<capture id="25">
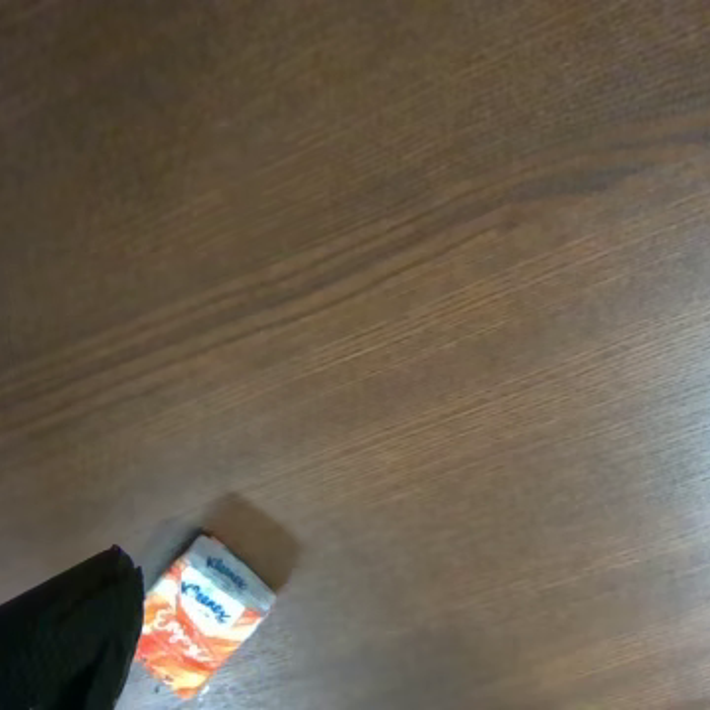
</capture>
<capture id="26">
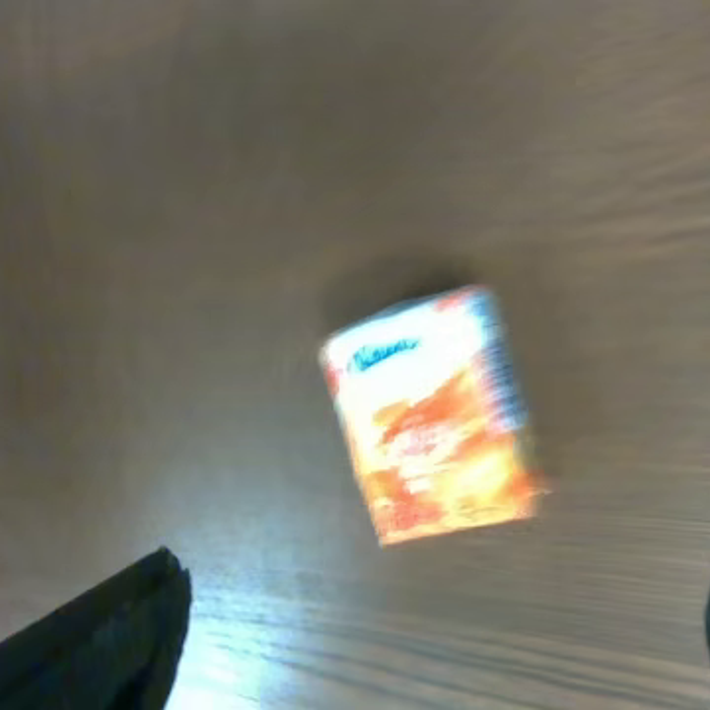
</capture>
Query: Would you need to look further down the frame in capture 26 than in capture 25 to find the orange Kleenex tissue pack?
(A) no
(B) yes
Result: (A)
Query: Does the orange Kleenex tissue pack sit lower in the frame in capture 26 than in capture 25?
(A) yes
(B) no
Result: (B)
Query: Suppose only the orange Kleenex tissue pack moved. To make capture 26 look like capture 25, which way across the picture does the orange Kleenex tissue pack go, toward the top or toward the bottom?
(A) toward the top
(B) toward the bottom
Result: (B)
